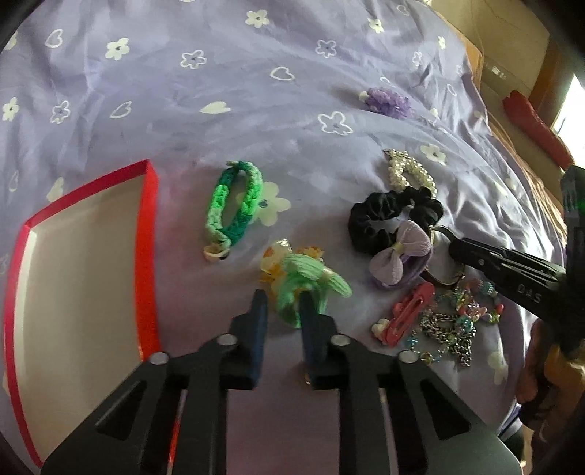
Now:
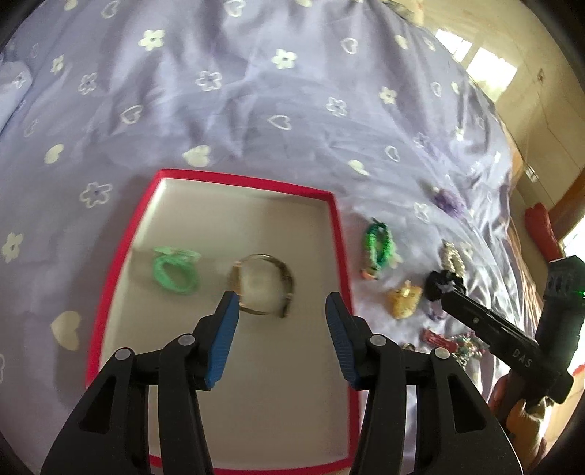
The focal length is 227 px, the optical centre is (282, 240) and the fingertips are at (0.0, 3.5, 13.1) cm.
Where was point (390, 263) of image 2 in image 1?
[262, 219]
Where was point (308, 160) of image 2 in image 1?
[146, 134]
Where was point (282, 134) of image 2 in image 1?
[121, 122]
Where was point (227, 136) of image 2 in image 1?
[76, 156]
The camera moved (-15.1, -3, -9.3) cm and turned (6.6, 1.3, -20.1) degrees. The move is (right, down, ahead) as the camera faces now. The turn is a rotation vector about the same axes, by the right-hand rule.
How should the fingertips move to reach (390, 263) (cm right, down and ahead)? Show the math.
Same point in image 1: (262, 219)
Lens distortion: too large to triangulate
Depth ≈ 26.2 cm
Right of the camera ≈ 13.7 cm
Down from the camera ≈ 2.9 cm
Offset = (right, down, depth) - fingertips = (13.7, 2.9, 26.2) - (0.0, 3.5, 13.1) = (13.7, -0.6, 13.1) cm
Between the fingers? no
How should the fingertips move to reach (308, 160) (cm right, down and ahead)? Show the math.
Same point in image 1: (146, 134)
Lens distortion: too large to triangulate
Depth ≈ 30.6 cm
Right of the camera ≈ 3.8 cm
Down from the camera ≈ -11.3 cm
Offset = (right, down, depth) - fingertips = (3.8, -11.3, 30.6) - (0.0, 3.5, 13.1) = (3.8, -14.8, 17.5) cm
Between the fingers? no
